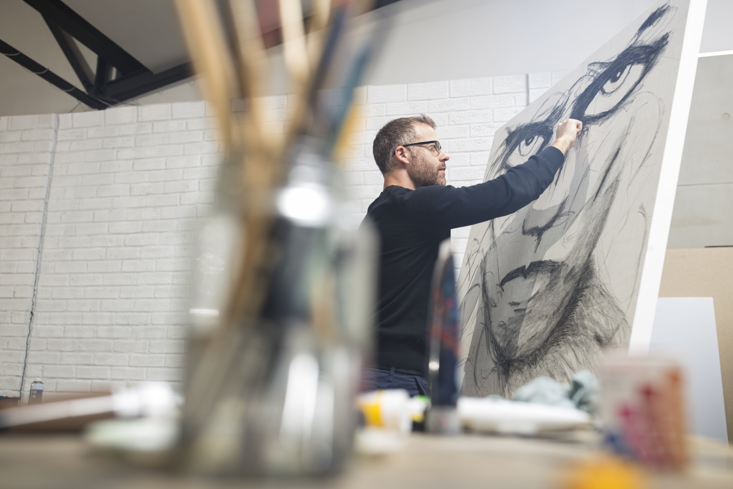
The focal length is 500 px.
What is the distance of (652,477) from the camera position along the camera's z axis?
352 mm

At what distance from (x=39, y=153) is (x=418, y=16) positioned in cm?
278

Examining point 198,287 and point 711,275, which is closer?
point 198,287

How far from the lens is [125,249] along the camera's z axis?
3.09 meters

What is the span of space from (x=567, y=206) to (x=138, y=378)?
2.56 meters

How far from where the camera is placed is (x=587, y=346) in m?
1.15

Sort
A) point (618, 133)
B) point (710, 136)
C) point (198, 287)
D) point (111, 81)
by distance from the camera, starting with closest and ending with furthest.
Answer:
point (198, 287), point (618, 133), point (710, 136), point (111, 81)

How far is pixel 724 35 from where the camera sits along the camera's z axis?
10.1 ft

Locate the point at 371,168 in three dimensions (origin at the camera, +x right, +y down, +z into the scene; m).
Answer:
(0.03, -0.43, 2.80)

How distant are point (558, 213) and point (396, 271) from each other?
512 mm

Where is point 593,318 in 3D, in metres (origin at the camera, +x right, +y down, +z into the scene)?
(0.53, 0.17, 1.16)

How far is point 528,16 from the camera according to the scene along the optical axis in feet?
11.2

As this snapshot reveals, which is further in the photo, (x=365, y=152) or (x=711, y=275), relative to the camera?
(x=365, y=152)

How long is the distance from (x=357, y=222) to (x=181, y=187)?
1.55 meters

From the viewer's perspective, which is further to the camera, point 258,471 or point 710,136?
point 710,136

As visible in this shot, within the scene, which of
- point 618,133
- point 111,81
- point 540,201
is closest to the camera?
point 618,133

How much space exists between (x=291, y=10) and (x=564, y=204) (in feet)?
4.20

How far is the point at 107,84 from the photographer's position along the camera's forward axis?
12.8 feet

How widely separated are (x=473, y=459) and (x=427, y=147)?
5.23 ft

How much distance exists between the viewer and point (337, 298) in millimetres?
341

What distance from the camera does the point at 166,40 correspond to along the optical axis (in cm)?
375

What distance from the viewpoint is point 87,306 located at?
121 inches

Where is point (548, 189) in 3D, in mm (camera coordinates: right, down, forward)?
(574, -174, 1564)
